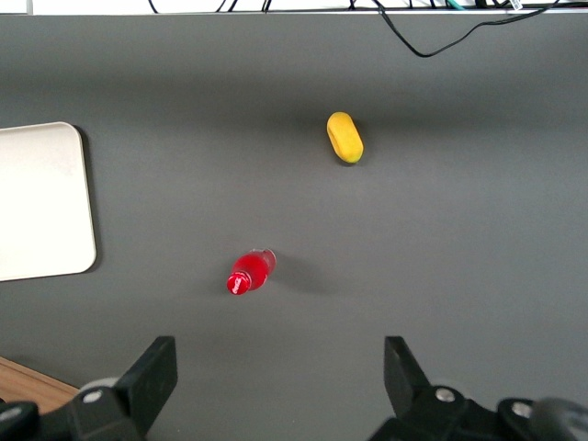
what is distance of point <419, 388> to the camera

10.7 cm

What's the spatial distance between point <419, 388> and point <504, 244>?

59.6 cm

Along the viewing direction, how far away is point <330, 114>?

61.7 cm

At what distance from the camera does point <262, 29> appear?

61.3 cm

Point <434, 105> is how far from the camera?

60.7 cm

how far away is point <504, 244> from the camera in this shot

61.6 cm

